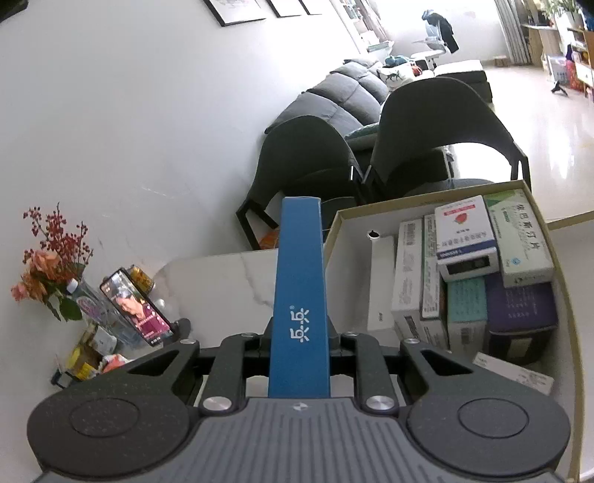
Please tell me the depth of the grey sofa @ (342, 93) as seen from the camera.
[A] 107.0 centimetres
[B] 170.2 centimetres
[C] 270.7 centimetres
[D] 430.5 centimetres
B
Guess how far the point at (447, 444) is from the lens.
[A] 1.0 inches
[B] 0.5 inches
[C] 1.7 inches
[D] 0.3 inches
C
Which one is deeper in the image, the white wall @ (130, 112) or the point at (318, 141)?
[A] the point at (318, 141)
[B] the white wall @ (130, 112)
A
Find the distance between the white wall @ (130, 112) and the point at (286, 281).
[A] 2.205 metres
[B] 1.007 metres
B
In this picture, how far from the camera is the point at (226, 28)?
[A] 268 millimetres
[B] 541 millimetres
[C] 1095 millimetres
C
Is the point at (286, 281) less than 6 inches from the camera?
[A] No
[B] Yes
B
